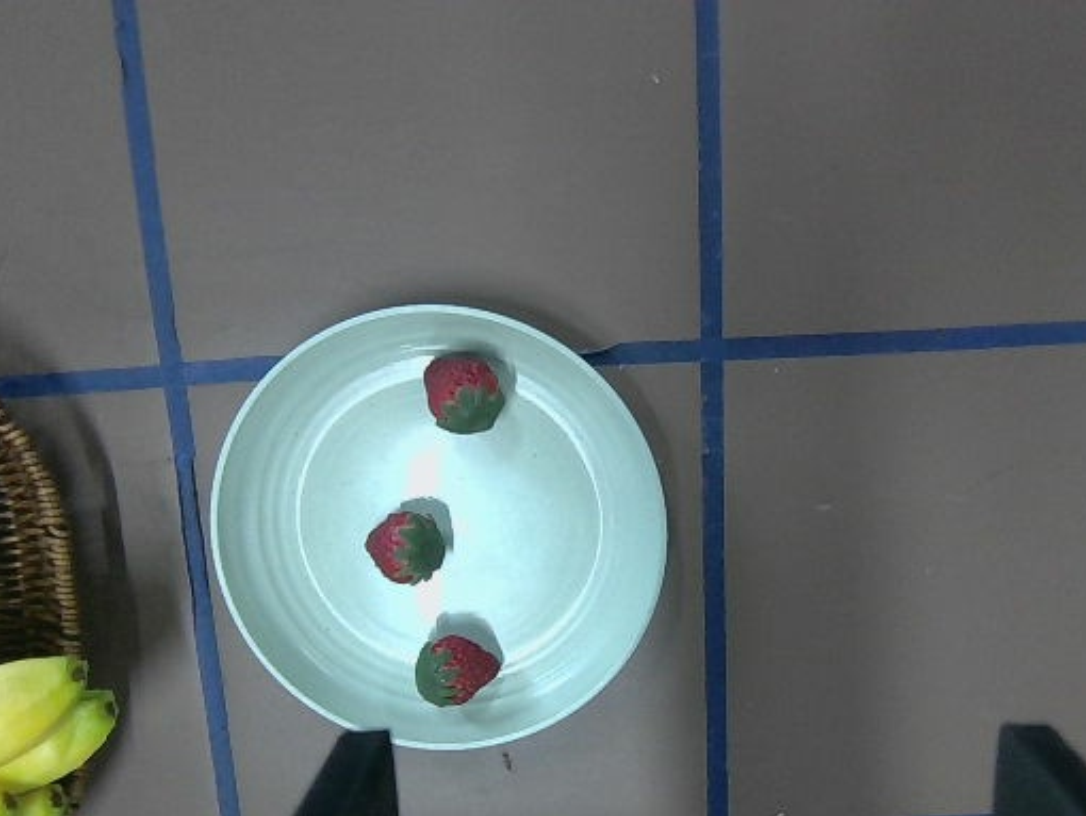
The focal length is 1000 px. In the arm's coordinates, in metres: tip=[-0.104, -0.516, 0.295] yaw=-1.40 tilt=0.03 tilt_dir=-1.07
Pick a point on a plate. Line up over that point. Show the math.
Plate: at (597, 501)
Where the gripper would land: (647, 473)
Gap right in the picture ≈ -0.022 m
Gap up in the picture ≈ -0.015 m
Picture right, in the arm's axes = (cos(yaw), sin(yaw)) = (cos(-1.40), sin(-1.40)) = (0.170, -0.985)
Picture up, in the arm's axes = (-sin(yaw), cos(yaw)) = (0.985, 0.170)
Move = gap right × picture right + gap up × picture up = -0.022 × (0.170, -0.985) + (-0.015) × (0.985, 0.170) = (-0.019, 0.019) m
New position = tip + move = (-0.104, -0.516) + (-0.019, 0.019) = (-0.123, -0.497) m
Length of the move = √((-0.019)² + 0.019²) = 0.027 m
Lined up to begin with (within 0.02 m)? 0.027 ≥ 0.02, so no
